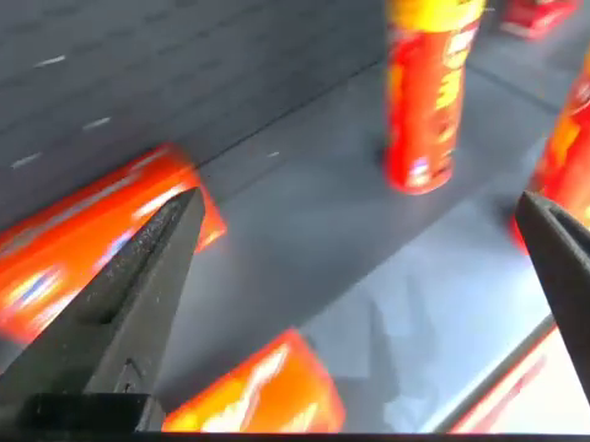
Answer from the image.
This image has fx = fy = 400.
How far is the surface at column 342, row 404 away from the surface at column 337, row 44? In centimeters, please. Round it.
I'd say 33 centimeters.

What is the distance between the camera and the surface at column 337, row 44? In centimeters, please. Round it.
Around 40 centimeters.

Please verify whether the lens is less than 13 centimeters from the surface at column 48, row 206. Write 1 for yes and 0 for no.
0

